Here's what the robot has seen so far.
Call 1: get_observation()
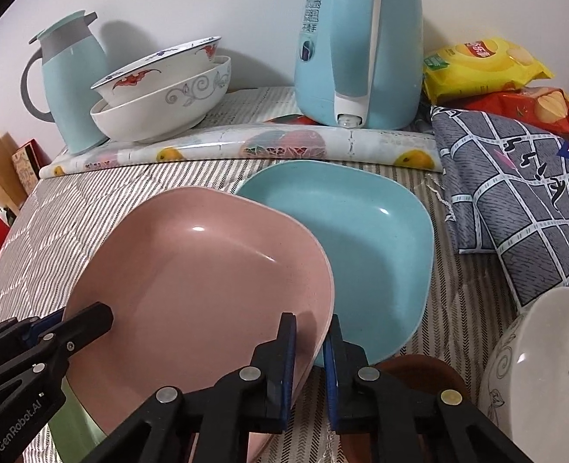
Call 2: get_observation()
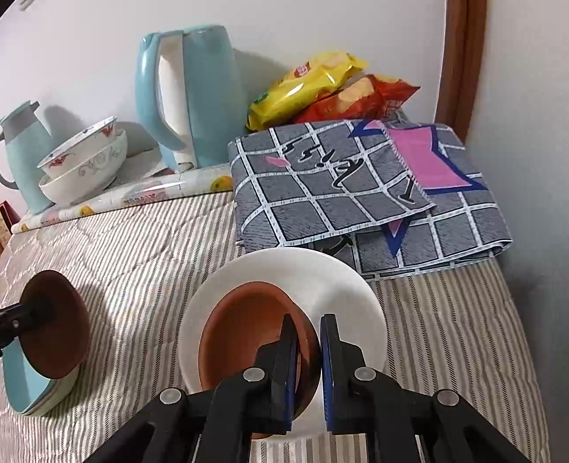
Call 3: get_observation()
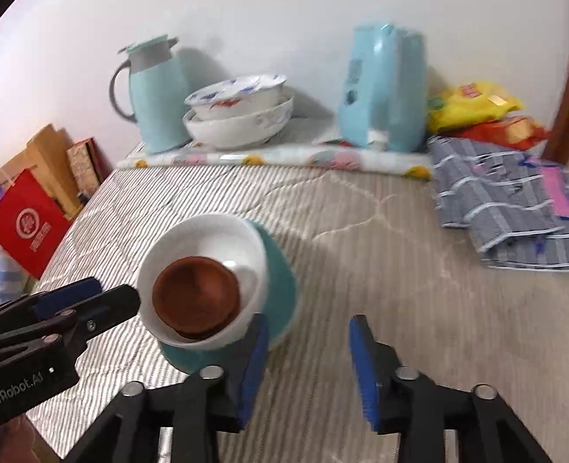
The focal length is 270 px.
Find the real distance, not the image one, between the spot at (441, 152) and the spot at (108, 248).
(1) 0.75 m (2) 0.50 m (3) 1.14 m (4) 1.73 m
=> (2)
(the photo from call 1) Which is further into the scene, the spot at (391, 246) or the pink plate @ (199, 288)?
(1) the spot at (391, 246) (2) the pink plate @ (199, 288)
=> (1)
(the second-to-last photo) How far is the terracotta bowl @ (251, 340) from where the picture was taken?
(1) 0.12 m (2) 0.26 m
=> (1)
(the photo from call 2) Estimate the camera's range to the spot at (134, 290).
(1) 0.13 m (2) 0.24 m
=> (2)
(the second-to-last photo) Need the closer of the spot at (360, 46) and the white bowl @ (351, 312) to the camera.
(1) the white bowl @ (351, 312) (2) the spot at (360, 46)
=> (1)
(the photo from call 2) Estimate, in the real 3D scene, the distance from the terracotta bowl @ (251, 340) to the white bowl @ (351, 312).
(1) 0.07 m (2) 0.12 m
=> (1)
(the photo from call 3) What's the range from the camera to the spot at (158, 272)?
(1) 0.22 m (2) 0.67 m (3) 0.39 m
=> (1)
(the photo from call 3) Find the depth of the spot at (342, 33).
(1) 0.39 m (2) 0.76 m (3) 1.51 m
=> (1)
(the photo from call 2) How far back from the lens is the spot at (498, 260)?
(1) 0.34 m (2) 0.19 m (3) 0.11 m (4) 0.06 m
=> (1)
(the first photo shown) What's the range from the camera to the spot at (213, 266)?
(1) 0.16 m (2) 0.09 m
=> (1)
